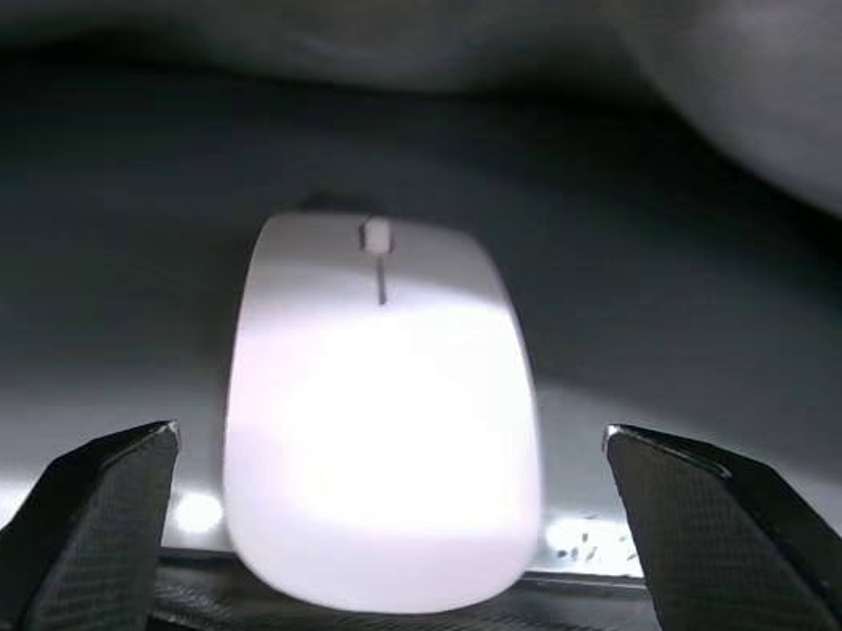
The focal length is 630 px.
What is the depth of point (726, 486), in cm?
7.2
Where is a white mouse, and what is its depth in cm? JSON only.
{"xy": [378, 411], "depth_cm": 11.4}
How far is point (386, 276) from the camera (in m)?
0.14
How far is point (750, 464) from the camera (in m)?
0.08
